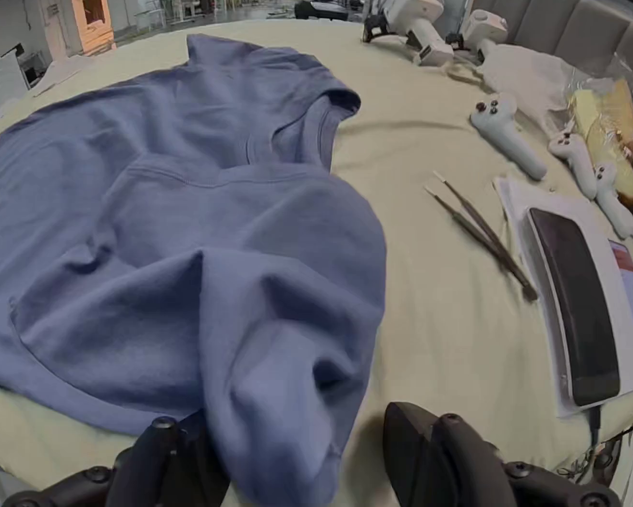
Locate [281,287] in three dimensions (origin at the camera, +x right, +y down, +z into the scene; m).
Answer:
(-0.014, 0.014, 0.113)

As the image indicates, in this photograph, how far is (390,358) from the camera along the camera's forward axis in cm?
12.5

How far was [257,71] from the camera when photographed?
0.327 meters

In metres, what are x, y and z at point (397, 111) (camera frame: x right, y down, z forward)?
(0.091, -0.164, 0.279)

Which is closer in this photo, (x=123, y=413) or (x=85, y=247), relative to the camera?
(x=123, y=413)

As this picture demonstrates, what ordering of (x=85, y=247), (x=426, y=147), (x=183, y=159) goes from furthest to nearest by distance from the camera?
(x=426, y=147)
(x=183, y=159)
(x=85, y=247)

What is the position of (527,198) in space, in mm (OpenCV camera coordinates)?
(201, -59, 209)

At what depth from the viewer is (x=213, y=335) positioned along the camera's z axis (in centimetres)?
9.6

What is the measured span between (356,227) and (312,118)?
0.445 feet

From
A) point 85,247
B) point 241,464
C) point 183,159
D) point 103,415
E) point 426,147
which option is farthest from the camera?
point 426,147

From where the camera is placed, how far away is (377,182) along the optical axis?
199 mm

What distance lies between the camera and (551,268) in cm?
15.4

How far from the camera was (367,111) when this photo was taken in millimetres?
269

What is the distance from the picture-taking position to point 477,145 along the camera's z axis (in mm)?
261

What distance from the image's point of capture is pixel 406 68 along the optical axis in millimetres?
405

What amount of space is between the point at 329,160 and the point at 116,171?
0.180m

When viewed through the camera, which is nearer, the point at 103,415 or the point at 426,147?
the point at 103,415

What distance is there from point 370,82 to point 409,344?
34.5cm

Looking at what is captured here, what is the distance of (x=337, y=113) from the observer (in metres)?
0.246

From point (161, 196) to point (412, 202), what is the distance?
0.556 ft

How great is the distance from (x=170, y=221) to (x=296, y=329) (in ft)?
0.323

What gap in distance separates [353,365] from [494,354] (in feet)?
0.287

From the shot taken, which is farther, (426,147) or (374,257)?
(426,147)
